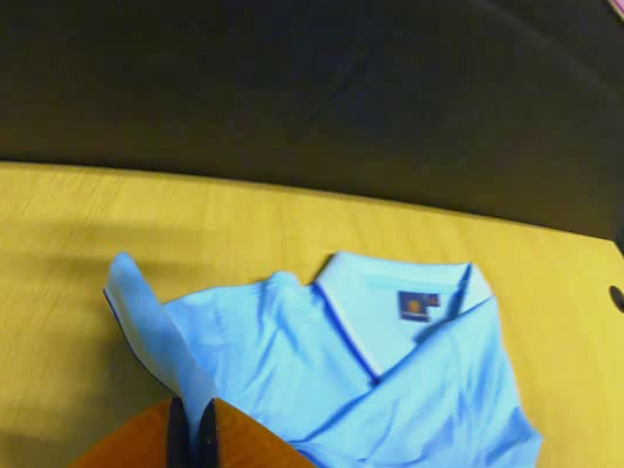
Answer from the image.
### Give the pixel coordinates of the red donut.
I don't see the red donut anywhere in the frame.

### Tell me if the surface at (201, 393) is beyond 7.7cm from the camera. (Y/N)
Y

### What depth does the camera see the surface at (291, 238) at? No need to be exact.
Roughly 30cm from the viewpoint.

